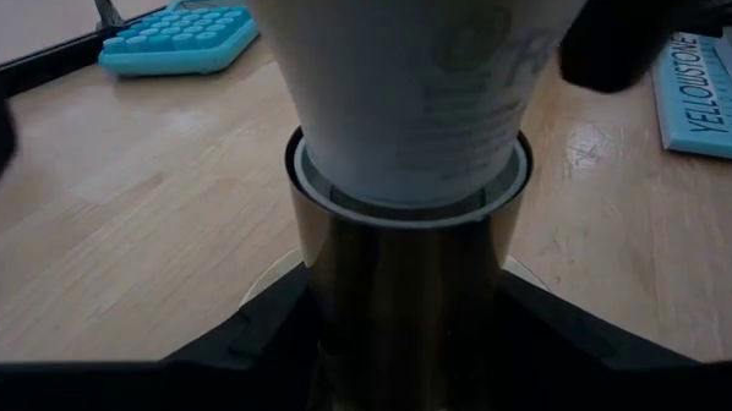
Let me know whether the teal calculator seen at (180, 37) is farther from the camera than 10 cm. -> yes
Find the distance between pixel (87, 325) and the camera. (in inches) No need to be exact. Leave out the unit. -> 5
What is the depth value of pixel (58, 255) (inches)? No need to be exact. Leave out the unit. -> 6
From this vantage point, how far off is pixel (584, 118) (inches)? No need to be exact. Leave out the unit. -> 8
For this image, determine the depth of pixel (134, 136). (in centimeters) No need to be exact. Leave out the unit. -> 23
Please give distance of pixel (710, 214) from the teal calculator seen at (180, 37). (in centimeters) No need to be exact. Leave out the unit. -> 32
